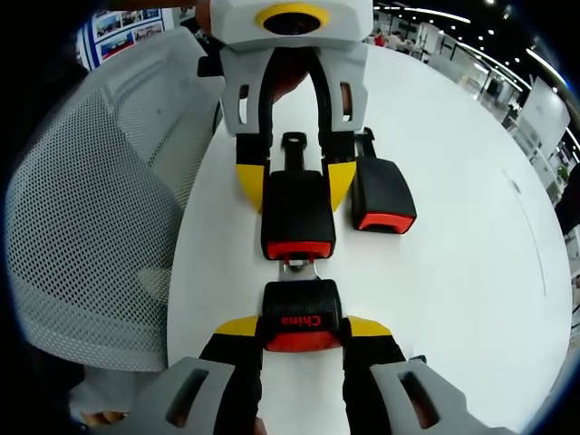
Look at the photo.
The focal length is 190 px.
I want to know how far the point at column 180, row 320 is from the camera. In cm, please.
12.4 centimeters
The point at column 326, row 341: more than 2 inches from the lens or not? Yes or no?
Yes
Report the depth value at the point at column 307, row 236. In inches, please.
5.2 inches
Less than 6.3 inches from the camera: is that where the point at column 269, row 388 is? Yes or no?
Yes
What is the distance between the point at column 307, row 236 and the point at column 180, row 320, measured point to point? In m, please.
0.126 meters
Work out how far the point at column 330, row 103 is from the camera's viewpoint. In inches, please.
4.5 inches
